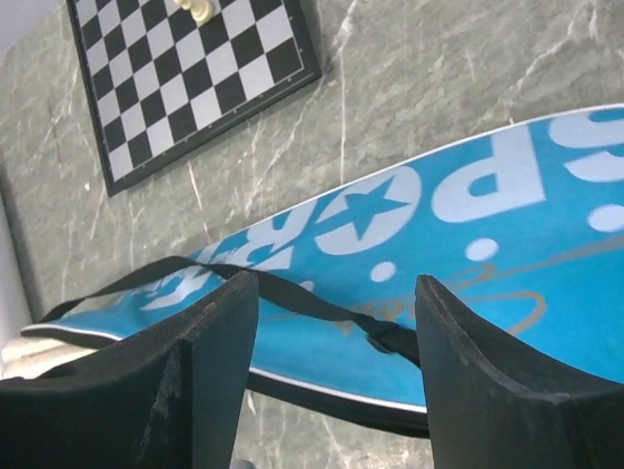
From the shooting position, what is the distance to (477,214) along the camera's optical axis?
369 millimetres

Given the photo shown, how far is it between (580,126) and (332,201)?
0.724ft

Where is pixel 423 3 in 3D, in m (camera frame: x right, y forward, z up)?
(0.099, 0.416, 0.205)

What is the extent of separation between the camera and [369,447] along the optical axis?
1.460 feet

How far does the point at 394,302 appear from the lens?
15.34 inches

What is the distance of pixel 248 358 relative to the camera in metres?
0.137

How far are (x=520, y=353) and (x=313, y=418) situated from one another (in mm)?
427

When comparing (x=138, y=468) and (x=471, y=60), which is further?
(x=471, y=60)

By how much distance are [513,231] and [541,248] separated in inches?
0.97

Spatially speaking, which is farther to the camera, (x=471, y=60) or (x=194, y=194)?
(x=194, y=194)

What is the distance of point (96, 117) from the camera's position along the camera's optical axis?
618 millimetres

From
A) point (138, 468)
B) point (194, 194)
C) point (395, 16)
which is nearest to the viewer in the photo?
point (138, 468)

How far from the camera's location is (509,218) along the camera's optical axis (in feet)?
1.156

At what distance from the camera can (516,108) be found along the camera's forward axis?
37.5 centimetres

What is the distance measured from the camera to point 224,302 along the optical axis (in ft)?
0.377

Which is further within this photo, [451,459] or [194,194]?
[194,194]

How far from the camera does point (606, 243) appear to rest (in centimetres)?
31.0

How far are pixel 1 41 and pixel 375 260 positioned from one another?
69.4 cm

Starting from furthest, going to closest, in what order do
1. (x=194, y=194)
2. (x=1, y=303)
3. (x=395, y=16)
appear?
(x=1, y=303), (x=194, y=194), (x=395, y=16)

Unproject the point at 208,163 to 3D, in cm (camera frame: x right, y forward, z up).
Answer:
(-11.5, 55.0, 8.0)

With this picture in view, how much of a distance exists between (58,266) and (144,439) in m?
0.702

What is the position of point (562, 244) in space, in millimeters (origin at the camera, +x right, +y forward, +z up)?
(177, 327, -7)

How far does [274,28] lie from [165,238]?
0.890 feet
